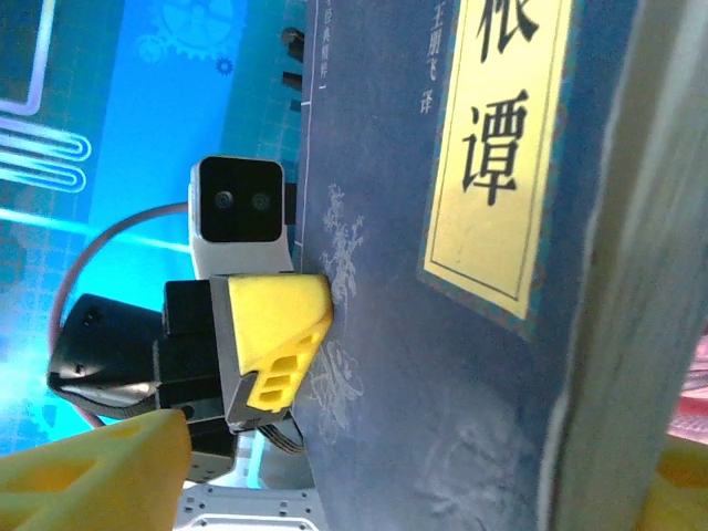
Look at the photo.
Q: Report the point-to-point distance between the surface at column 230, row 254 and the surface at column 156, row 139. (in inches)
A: 24.5
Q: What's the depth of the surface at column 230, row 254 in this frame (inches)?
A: 8.2
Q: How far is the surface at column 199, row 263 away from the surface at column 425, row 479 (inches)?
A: 6.1
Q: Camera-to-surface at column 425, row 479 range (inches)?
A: 3.2
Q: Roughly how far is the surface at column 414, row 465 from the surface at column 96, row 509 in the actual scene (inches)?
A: 2.1
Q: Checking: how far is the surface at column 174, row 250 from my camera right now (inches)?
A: 29.3
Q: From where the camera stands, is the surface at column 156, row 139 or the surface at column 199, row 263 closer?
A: surface at column 199, row 263
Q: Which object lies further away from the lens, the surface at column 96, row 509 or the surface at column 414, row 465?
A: surface at column 414, row 465
